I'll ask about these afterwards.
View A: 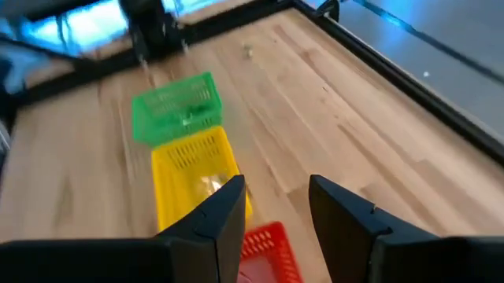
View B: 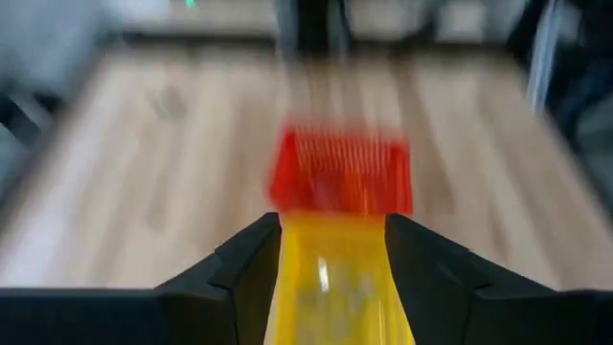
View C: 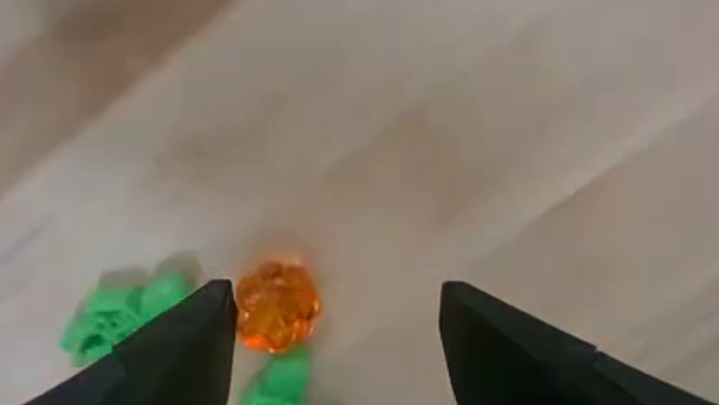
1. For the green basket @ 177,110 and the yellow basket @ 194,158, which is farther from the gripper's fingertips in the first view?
The green basket.
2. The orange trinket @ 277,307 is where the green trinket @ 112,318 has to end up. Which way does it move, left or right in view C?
Right.
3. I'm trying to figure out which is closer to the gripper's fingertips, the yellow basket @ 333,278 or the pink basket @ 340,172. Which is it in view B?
The yellow basket.
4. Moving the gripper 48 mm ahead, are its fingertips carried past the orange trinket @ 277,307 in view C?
Yes.
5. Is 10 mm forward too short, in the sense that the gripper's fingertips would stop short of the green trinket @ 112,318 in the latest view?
Yes.
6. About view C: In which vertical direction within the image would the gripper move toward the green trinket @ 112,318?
Down.
